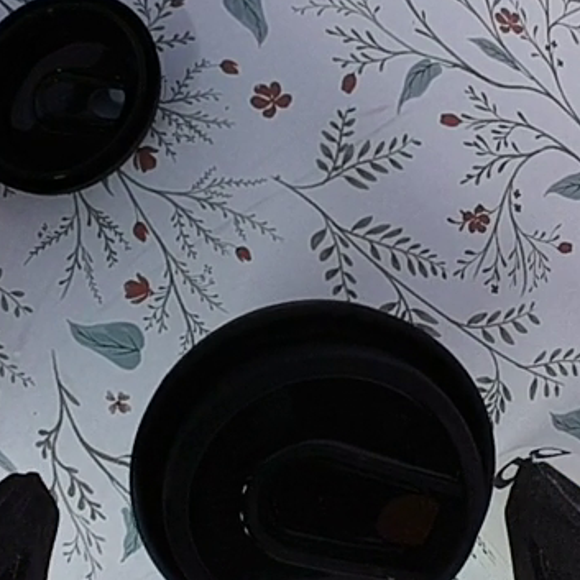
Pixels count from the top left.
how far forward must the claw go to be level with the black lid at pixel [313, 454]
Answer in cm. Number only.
1.7

